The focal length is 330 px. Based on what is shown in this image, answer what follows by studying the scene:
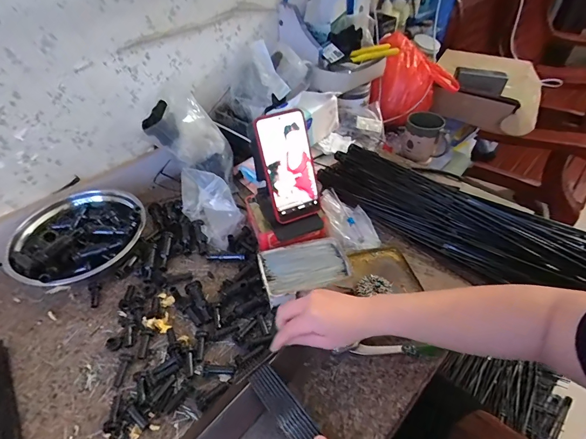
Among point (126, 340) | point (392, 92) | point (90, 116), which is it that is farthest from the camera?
point (392, 92)

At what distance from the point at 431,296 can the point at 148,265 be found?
42.0 centimetres

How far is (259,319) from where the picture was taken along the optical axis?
0.47 m

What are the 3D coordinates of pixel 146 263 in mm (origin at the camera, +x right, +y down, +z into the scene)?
(-235, 71, 537)

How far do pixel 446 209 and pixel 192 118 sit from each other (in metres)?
0.47

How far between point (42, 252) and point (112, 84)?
0.33 m

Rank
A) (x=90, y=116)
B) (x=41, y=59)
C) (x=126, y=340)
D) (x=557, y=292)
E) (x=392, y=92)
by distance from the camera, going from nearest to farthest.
(x=557, y=292) → (x=126, y=340) → (x=41, y=59) → (x=90, y=116) → (x=392, y=92)

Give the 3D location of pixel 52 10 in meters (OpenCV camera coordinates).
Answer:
(-0.359, -0.313, 0.500)

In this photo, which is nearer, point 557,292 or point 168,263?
point 557,292

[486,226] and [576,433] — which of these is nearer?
[486,226]

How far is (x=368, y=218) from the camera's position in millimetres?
582

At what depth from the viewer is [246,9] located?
2.416ft

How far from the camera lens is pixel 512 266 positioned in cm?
49.8

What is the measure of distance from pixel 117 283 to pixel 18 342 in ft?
0.45

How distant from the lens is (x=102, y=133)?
25.19 inches

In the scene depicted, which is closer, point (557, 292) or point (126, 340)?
point (557, 292)

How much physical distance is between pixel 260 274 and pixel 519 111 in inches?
33.53

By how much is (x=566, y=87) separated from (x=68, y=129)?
74.13 inches

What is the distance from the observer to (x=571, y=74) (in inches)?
58.80

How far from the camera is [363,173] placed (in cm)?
65.2

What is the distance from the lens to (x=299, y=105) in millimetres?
689

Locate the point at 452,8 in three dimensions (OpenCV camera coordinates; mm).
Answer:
(535, -707, 1122)

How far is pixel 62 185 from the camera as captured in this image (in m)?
0.63
